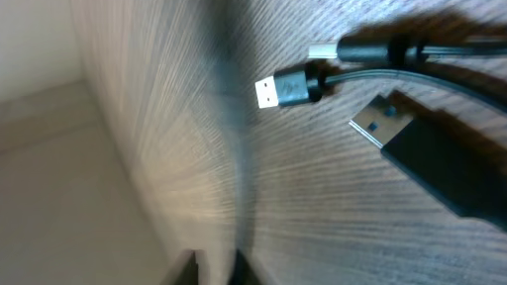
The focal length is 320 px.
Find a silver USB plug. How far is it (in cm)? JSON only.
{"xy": [379, 121], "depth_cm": 9.7}
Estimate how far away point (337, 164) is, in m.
0.13
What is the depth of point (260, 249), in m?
0.24
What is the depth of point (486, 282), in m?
0.09
